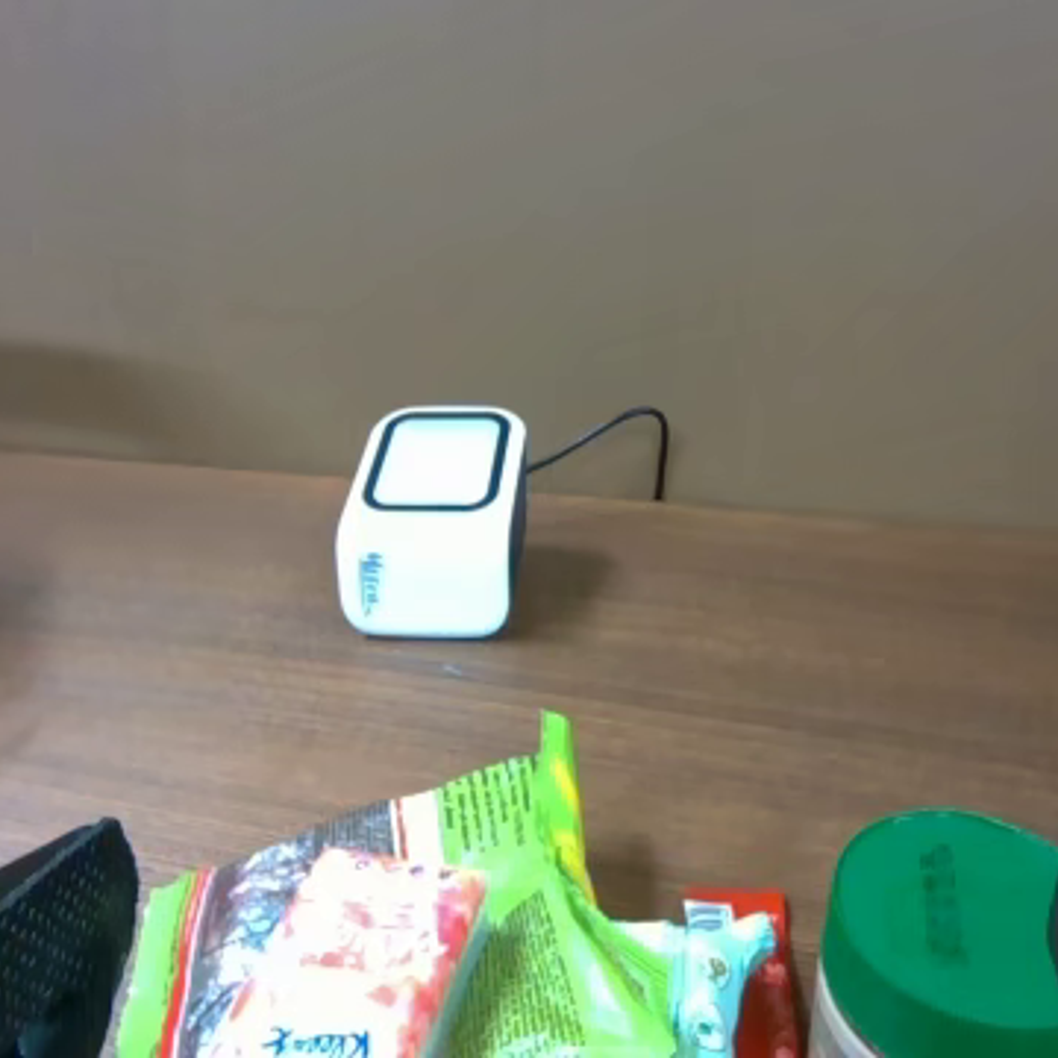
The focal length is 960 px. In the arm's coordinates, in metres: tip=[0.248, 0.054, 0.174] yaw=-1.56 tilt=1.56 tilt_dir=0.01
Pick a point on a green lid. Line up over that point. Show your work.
Green lid: pixel (944, 912)
Spot straight below the gripper: below the image
Offset right in the image ≈ 0.079 m
Offset up in the image ≈ 0.092 m
Image right, in the arm's axes = (cos(yaw), sin(yaw)) = (cos(-1.56), sin(-1.56)) = (0.011, -1.000)
Image up, in the arm's axes = (-sin(yaw), cos(yaw)) = (1.000, 0.011)
Move = offset right · image right + offset up · image up = 0.079 · (0.011, -1.000) + 0.092 · (1.000, 0.011) = (0.093, -0.078) m
New position = tip + move = (0.248, 0.054) + (0.093, -0.078) = (0.341, -0.024) m
Distance to move = √(0.093² + (-0.078)²) = 0.121 m
Lined up before the move (within 0.02 m)? 0.121 ≥ 0.02, so no
